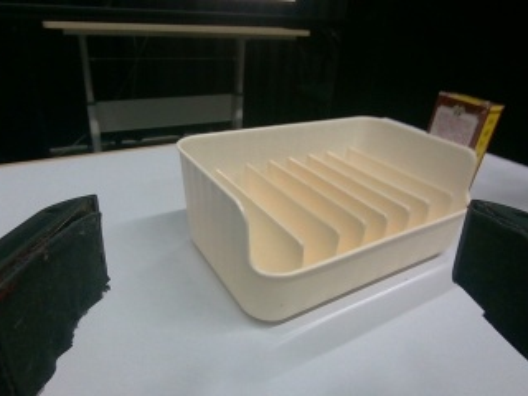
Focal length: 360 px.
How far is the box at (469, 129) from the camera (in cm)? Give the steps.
Actual size ~ 6.1 cm
Edges: (433, 115), (490, 138)
Size in pixels = sqrt((490 - 433)**2 + (138 - 115)**2) = 61 px
Depth = focal length * actual size / size in pixels = 360 * 6.1 / 61 = 36.0 cm
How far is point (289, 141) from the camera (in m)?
0.34
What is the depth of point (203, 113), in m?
2.03
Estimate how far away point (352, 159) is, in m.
0.39
